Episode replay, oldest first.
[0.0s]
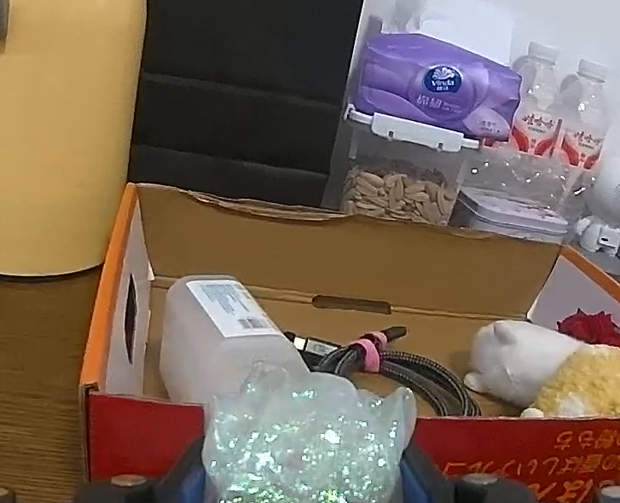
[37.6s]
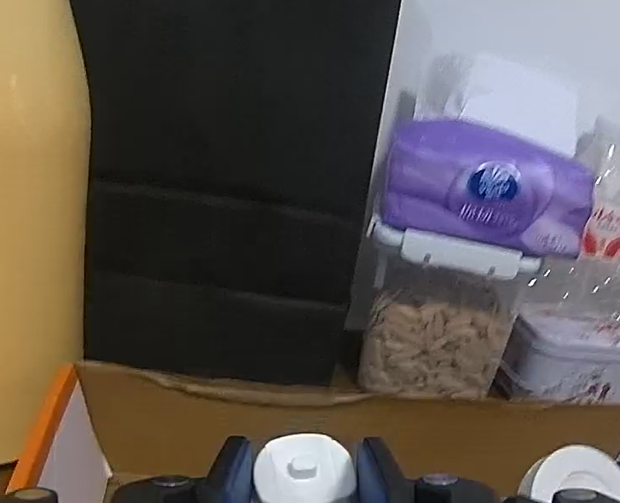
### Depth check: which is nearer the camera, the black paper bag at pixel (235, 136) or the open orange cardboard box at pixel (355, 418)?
the open orange cardboard box

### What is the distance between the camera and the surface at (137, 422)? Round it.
0.30 m

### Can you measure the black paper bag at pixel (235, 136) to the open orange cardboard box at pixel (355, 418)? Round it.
0.19 m

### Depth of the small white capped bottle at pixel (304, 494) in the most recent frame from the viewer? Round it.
0.13 m

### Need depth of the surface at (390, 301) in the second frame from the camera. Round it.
0.43 m

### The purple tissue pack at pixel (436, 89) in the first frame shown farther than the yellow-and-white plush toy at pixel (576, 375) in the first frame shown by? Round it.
0.22 m

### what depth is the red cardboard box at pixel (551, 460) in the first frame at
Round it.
0.24 m

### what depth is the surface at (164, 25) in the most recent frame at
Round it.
0.38 m

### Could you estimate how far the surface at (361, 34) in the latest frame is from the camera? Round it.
0.38 m

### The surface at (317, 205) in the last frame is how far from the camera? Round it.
0.42 m

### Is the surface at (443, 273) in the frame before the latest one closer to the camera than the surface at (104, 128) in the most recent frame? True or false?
false

